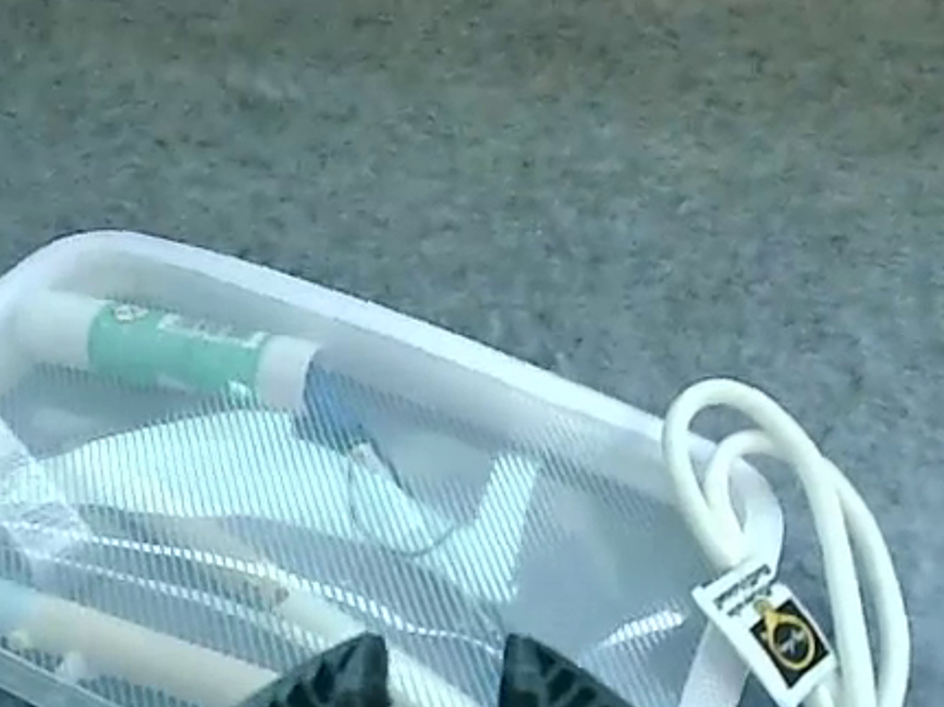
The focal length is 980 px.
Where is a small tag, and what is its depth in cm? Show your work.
Position in the image: (776, 638)
Edge pixels: (725, 576), (816, 688)
Span in pixels = √((816 - 725)² + (688 - 576)²) = 144 px
Actual span ≈ 3.0 cm
Depth = focal length · actual span / span in pixels = 980 · 3.0 / 144 = 20.4 cm
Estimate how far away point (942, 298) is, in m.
0.319
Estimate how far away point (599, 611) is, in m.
0.240
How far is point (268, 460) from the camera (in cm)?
26.5
